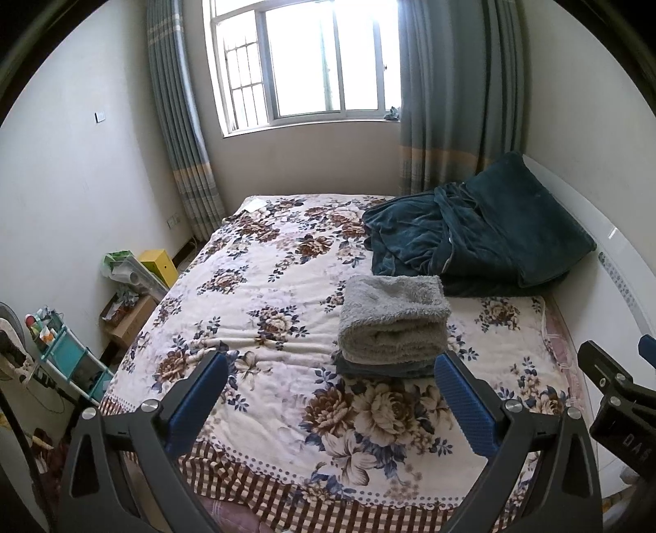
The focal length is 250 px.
Which is farther from the spot the photo was taken from, the floral bed near (263,287) or the point near (394,320)? -> the floral bed
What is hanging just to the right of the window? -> It's a long grey-blue curtain.
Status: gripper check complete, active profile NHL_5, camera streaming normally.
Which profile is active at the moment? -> The active profile is NHL_5.
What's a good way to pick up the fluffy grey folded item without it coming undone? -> Support it from underneath, keeping it level.
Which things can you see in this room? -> I can see a bed with a flowery cover, folded fabrics, a dark teal pillow and blanket, curtains, a window, a small teal rack, a yellow box and parts of a gripper.
